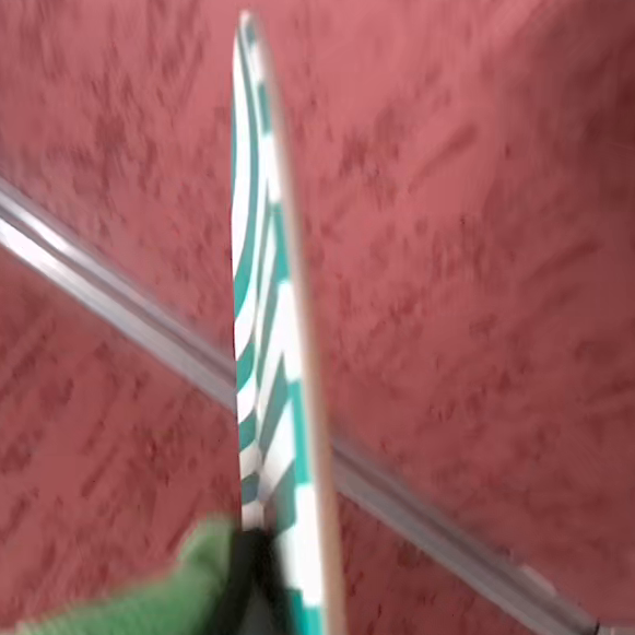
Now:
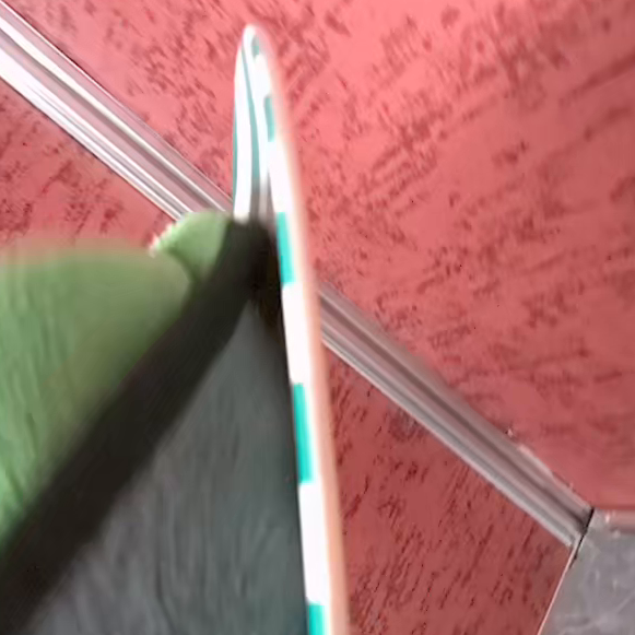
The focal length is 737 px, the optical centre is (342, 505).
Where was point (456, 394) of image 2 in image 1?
[458, 522]
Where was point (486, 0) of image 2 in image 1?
[449, 216]
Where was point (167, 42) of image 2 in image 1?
[190, 246]
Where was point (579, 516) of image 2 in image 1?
[585, 632]
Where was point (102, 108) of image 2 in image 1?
[133, 297]
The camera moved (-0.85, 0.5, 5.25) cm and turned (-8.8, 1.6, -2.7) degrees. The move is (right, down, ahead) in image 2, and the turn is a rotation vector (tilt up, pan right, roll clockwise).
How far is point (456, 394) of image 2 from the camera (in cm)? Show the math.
In image 1: (458, 522)
Lens distortion: small, but non-square pixels can throw off triangulation
Estimated depth ≈ 73.4 cm
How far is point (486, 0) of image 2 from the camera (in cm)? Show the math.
In image 1: (449, 216)
Lens distortion: small, but non-square pixels can throw off triangulation
Estimated depth ≈ 34.6 cm
